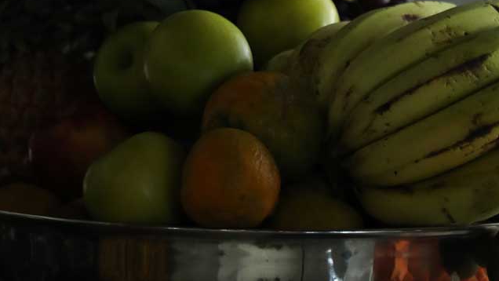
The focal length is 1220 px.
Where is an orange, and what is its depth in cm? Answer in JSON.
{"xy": [271, 118], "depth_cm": 81.5}
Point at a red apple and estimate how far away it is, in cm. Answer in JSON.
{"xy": [73, 149], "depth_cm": 90.9}
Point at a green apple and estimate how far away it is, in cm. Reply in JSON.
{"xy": [194, 59], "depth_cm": 87.6}
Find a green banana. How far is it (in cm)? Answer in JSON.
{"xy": [483, 179], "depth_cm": 76.7}
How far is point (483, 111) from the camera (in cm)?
75.9
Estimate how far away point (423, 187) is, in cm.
78.1
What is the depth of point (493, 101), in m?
0.759
